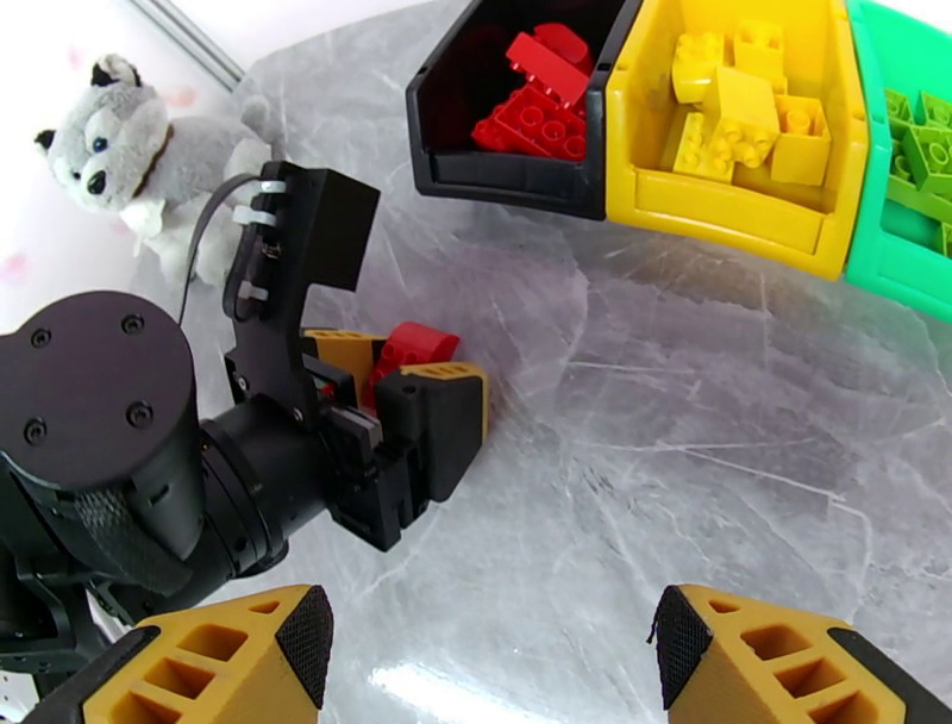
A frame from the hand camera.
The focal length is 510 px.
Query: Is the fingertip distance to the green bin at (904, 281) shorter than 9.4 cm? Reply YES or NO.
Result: NO
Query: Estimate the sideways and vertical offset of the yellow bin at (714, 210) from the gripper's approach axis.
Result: right by 9.9 cm; up by 5.5 cm
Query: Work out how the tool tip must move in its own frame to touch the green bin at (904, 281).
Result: right by 18.1 cm; up by 4.6 cm; forward by 9.9 cm
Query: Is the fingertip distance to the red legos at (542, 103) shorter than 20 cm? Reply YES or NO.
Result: NO
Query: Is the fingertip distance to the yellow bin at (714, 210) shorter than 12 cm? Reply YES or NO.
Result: NO
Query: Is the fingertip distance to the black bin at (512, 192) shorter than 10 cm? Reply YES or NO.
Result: NO
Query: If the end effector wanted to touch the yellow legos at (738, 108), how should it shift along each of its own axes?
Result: right by 11.5 cm; up by 10.5 cm; forward by 16.5 cm
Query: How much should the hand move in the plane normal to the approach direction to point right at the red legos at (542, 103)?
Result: right by 2.9 cm; up by 10.0 cm
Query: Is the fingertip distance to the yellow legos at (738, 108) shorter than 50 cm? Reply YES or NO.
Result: YES
